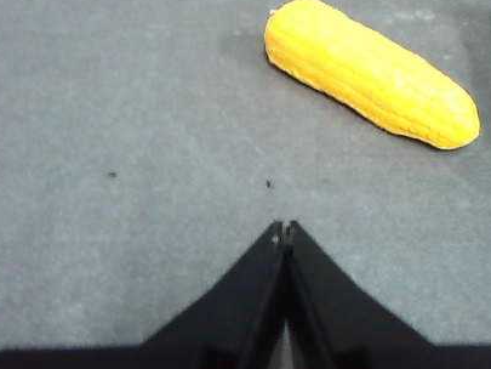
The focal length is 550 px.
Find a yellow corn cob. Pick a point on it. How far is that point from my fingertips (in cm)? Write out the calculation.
Where the fingertips would meet: at (283, 239), depth: about 13.3 cm
Yellow corn cob: at (321, 47), depth: about 30.0 cm
Ahead = object depth - fingertip depth = 30.0 - 13.3 = 16.7 cm
Right of the fingertips: about 2.1 cm
Down from the fingertips: about -7.1 cm
Total distance = sqrt(ahead^2 + right^2 + down^2) = sqrt(16.7^2 + 2.1^2 + (-7.1)^2) = 18.3 cm
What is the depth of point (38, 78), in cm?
30.0
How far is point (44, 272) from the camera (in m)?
0.212
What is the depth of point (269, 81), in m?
0.324
